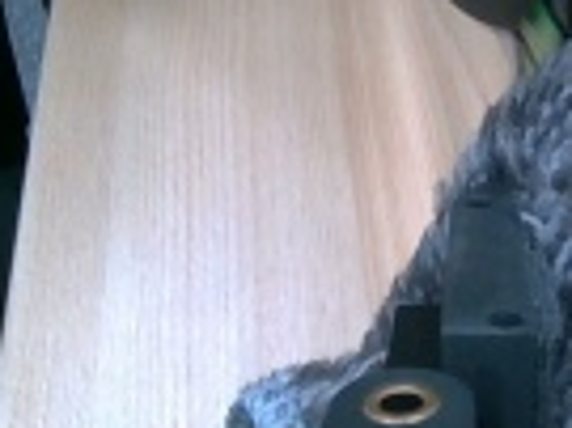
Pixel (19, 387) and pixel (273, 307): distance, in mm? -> About 56 millimeters
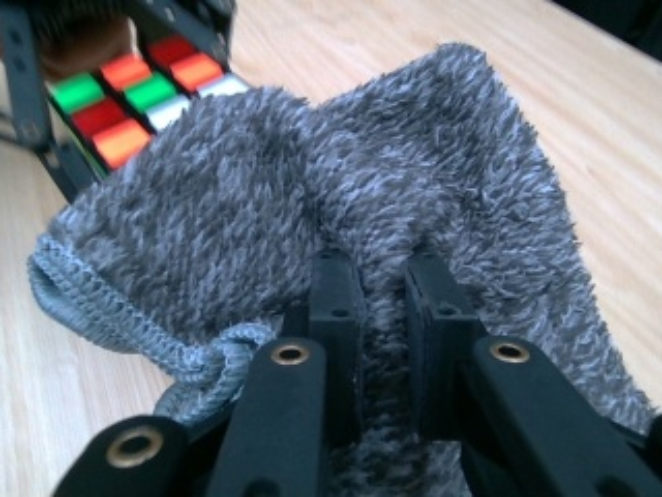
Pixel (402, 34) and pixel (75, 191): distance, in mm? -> About 356 millimeters
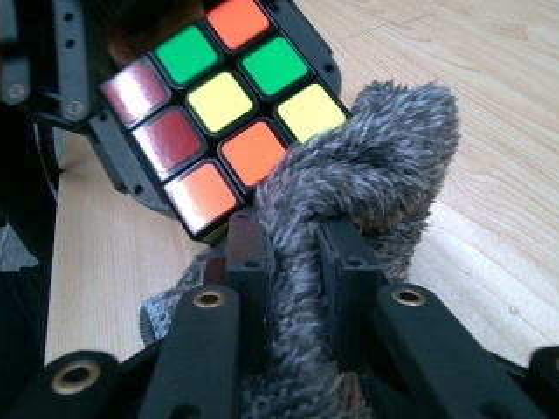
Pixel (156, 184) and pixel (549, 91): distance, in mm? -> About 307 millimeters
